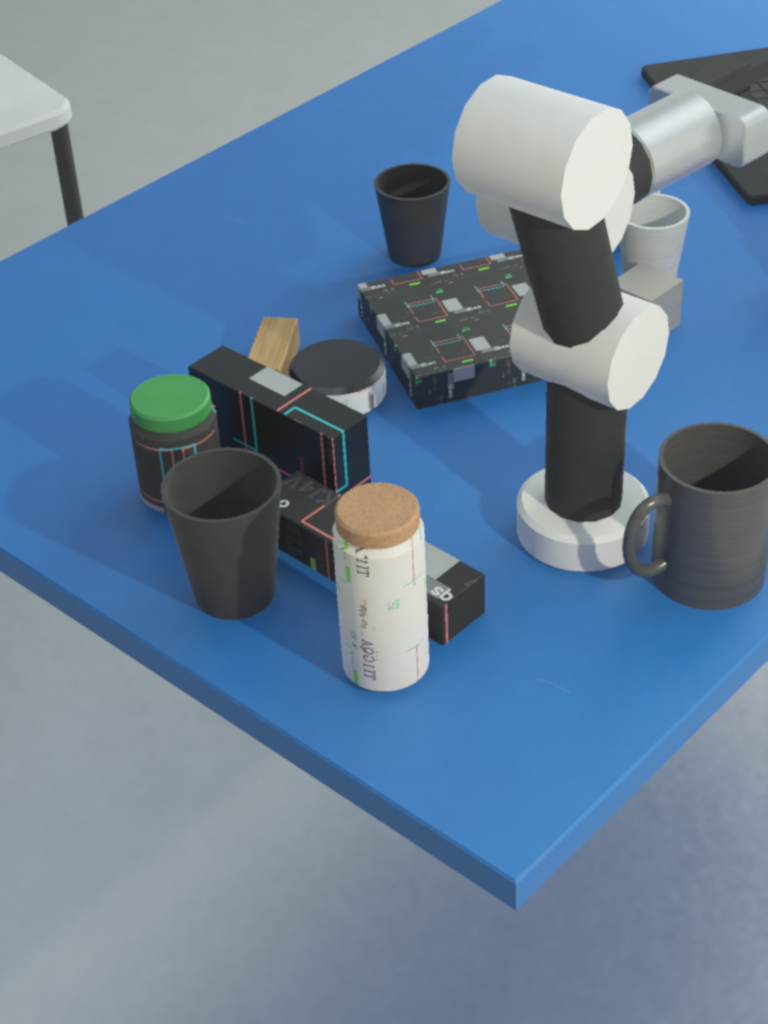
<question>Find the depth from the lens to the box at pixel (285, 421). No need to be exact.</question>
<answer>1.4 m.</answer>
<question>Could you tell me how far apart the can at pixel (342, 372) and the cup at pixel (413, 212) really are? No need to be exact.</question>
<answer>0.2 m.</answer>
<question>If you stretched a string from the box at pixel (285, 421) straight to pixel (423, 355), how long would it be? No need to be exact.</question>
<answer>0.2 m.</answer>
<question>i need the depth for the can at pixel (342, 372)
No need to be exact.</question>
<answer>1.5 m.</answer>
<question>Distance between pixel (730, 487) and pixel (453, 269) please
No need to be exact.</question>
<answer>0.4 m.</answer>
